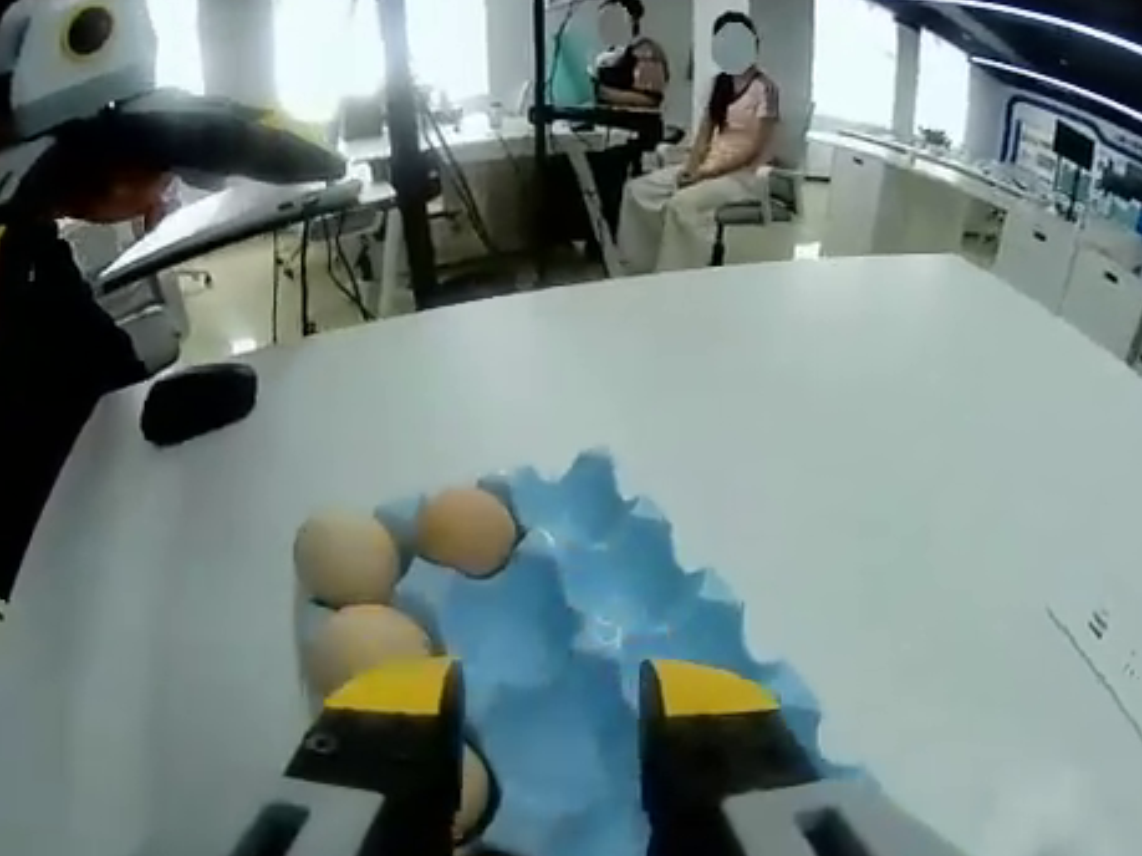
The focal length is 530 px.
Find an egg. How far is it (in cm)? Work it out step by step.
Position in the image: (466, 528)
Edge pixels: (416, 531), (518, 531)
Span in pixels = 518 - 416 = 102 px
Real span ≈ 3.8 cm
Depth = focal length · real span / span in pixels = 530 · 3.8 / 102 = 19.7 cm
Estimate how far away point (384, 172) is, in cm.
54.1
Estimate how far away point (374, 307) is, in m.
1.973
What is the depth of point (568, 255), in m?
2.245
